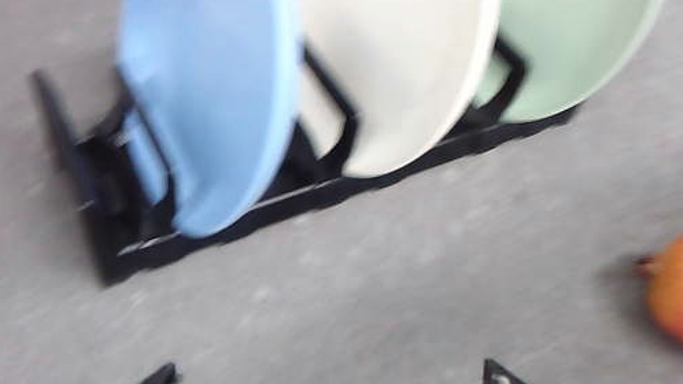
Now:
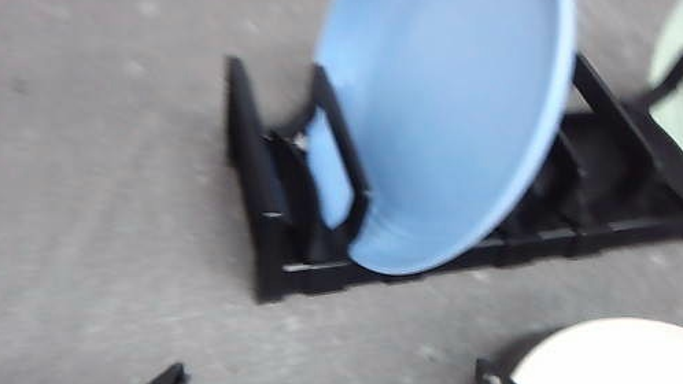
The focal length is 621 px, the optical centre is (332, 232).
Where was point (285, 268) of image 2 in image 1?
[121, 252]
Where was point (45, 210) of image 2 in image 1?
out of view
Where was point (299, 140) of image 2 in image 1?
[118, 135]
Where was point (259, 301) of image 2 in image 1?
[105, 285]
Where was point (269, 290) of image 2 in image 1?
[112, 273]
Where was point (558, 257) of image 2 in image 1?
[367, 190]
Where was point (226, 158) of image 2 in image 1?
[55, 164]
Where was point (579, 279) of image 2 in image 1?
[387, 205]
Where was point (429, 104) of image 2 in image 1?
[212, 83]
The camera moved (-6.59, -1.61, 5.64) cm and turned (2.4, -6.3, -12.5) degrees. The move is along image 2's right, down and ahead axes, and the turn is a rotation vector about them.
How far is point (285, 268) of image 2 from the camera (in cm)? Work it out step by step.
Same point in image 1: (121, 252)
Lens distortion: small
With the camera's turn undone = (121, 252) rotated by (-2.4, 6.3, 12.5) degrees = (192, 239)
Parallax in x = 192 - 285 = -93 px
Pixels from centre = 192 - 332 = -140 px
Depth = (focal length · move right - pixels from centre · move ahead) / parallax = (621 · (-6.59) - (-140) · 5.64) / (-93) = (-4092.39 - (-789.6)) / (-93) = -3302.79 / (-93) = 35.5 cm
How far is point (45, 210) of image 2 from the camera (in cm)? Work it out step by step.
Same point in image 1: out of view, so can't triangulate
Depth by eye ≈ 37.4 cm
